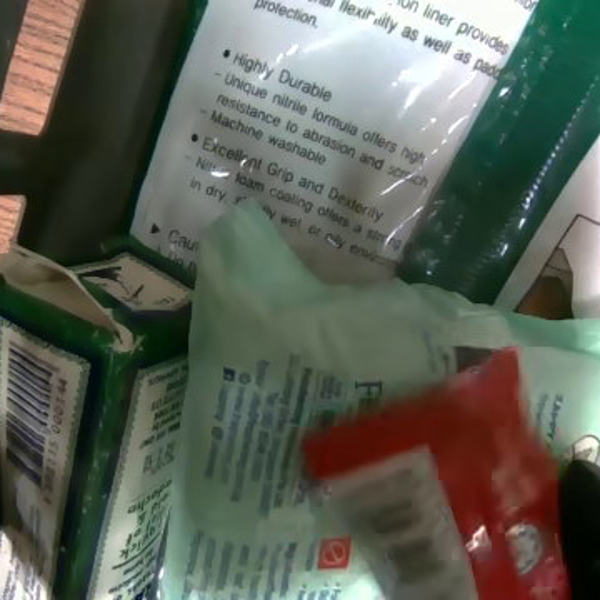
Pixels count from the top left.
Which object has less sideways clearance from the picture's right border, the red packet located at (454, 484) or the pale green pouch located at (295, 360)?
Answer:
the red packet
Pushing it away from the image centre, which direction does the red packet located at (454, 484) go: right or left?
Answer:
right
If each half of the frame held a separate inventory, which half's inventory, left or right, would be missing the green carton located at (62, 442)?
Answer:
right
If the robot shifts sideways to the camera's left, does it go away from or toward the green carton located at (62, 442)?
Answer:
toward
